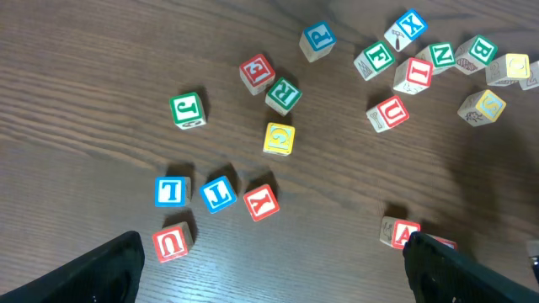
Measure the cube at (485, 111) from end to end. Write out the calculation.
Real size ~ 4.1 cm
Edges: (467, 97), (496, 120)
Apparent size = sqrt((496 - 467)**2 + (120 - 97)**2) = 37 px
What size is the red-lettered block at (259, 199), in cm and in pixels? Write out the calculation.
Real size ~ 3.1 cm
Edges: (254, 189), (268, 216)
Apparent size = sqrt((268 - 254)**2 + (216 - 189)**2) = 30 px
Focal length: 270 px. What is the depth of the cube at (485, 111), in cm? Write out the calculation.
Distance from the camera = focal length * real size / apparent size = 270 * 4.1 / 37 = 29.9 cm
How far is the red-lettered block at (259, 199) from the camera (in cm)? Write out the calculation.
Distance from the camera = focal length * real size / apparent size = 270 * 3.1 / 30 = 27.9 cm
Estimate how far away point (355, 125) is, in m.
0.334
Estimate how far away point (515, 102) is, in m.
0.353
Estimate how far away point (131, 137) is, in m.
0.312
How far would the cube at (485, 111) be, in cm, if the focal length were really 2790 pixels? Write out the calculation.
Distance from the camera = focal length * real size / apparent size = 2790 * 4.1 / 37 = 309.2 cm
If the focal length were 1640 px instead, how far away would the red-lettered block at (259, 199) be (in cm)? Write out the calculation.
Distance from the camera = focal length * real size / apparent size = 1640 * 3.1 / 30 = 169.5 cm
